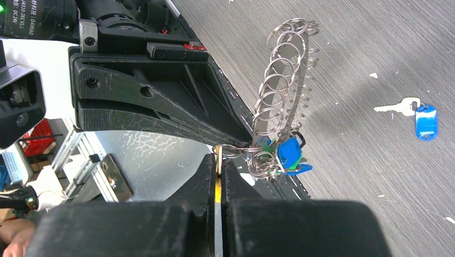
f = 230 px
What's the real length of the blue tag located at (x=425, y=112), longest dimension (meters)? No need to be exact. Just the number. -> 0.05
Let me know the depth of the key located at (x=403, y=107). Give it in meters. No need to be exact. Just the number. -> 0.33
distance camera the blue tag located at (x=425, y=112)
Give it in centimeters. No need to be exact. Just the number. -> 31
